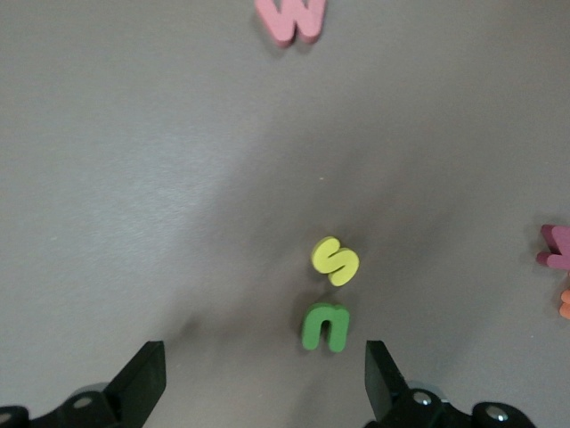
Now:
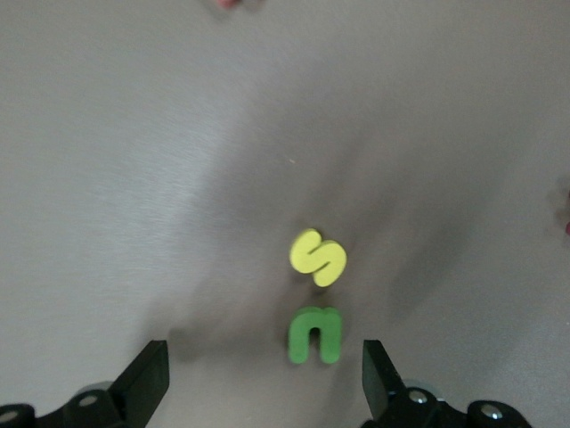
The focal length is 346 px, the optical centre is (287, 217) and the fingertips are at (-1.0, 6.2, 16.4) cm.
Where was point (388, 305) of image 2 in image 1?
[389, 307]
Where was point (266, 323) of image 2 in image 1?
[285, 313]
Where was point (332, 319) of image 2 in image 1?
[342, 314]
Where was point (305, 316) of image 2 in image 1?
[319, 309]
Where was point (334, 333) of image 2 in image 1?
[342, 326]
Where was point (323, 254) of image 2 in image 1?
[340, 258]
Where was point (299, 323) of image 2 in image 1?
[313, 315]
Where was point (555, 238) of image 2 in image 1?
[527, 264]
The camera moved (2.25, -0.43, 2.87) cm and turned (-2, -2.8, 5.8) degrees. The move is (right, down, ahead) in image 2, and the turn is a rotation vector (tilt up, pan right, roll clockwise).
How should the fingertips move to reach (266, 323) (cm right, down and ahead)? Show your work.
Match in image 1: (285, 313)
Lens distortion: small
Without the rotation = (285, 313) rotated by (2, 2.8, -5.8) degrees = (311, 299)
Shift in x = 311 - 266 = 45 px
Pixels from centre = 311 - 287 = 24 px
Depth = (focal length · move right - pixels from centre · move ahead) / shift = (346 · 2.25 - 24 · 2.87) / 45 = (778.5 - 68.88) / 45 = 709.62 / 45 = 15.8 cm
Right of the camera = (x - centre x) · depth / focal length = (266 - 287) · 15.8 / 346 = -1.0 cm
Down from the camera = (y - centre y) · depth / focal length = (323 - 217) · 15.8 / 346 = 4.8 cm
Offset = (right, down, depth) - fingertips = (-1.0, 4.8, 15.8) - (-1.0, 6.2, 16.4) = (0.0, -1.4, -0.6) cm
Would the fingertips close on that exact spot? maybe
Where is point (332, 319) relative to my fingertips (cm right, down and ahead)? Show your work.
Match in image 1: (342, 314)
Lens distortion: small
Without the rotation = (342, 314) rotated by (2, 2.8, -5.8) degrees = (368, 295)
Shift in x = 368 - 332 = 36 px
Pixels from centre = 368 - 287 = 81 px
Depth = (focal length · move right - pixels from centre · move ahead) / shift = (346 · 2.25 - 81 · 2.87) / 36 = (778.5 - 232.47) / 36 = 546.03 / 36 = 15.2 cm
Right of the camera = (x - centre x) · depth / focal length = (332 - 287) · 15.2 / 346 = 2.0 cm
Down from the camera = (y - centre y) · depth / focal length = (319 - 217) · 15.2 / 346 = 4.5 cm
Offset = (right, down, depth) - fingertips = (2.0, 4.5, 15.2) - (-1.0, 6.2, 16.4) = (3.0, -1.7, -1.2) cm
Would the fingertips close on that exact spot? maybe
